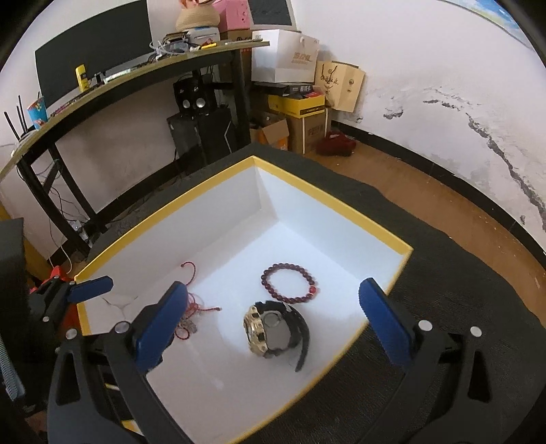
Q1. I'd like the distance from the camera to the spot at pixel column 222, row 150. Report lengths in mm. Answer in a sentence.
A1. The spot at pixel column 222, row 150 has a depth from the camera of 1022 mm.

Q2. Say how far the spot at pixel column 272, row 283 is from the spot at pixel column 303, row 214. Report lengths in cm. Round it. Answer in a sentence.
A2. Taking depth into account, the spot at pixel column 272, row 283 and the spot at pixel column 303, row 214 are 10 cm apart.

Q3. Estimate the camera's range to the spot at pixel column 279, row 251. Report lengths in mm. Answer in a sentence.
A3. The camera is separated from the spot at pixel column 279, row 251 by 305 mm.

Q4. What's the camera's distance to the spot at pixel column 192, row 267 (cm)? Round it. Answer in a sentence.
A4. Relative to the camera, the spot at pixel column 192, row 267 sits at a depth of 29 cm.

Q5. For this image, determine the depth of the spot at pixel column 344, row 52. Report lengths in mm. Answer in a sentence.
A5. In this image, the depth of the spot at pixel column 344, row 52 is roughly 1029 mm.

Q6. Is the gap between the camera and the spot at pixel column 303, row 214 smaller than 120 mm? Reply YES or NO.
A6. NO

